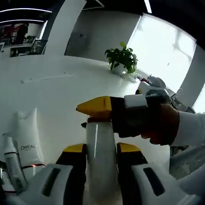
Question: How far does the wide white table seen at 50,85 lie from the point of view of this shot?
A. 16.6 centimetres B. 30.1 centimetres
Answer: B. 30.1 centimetres

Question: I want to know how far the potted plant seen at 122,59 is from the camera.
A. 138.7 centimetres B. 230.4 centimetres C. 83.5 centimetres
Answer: C. 83.5 centimetres

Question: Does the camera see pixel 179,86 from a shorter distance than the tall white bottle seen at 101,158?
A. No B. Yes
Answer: A. No

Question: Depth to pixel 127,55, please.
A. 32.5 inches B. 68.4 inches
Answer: A. 32.5 inches

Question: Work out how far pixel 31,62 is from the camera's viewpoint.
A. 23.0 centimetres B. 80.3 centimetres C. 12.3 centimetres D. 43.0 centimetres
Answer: D. 43.0 centimetres

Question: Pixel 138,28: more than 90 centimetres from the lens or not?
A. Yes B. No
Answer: A. Yes

